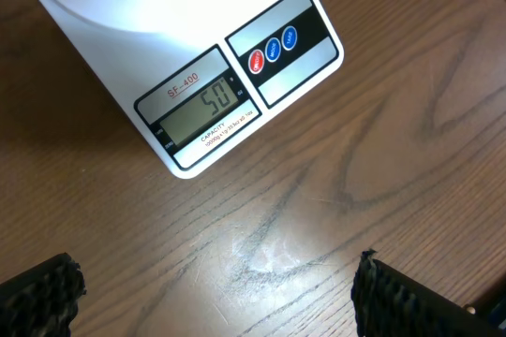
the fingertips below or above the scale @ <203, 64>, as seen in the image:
below
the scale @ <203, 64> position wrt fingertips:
left by 1.0 cm, up by 4.7 cm and forward by 13.5 cm
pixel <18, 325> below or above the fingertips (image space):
below
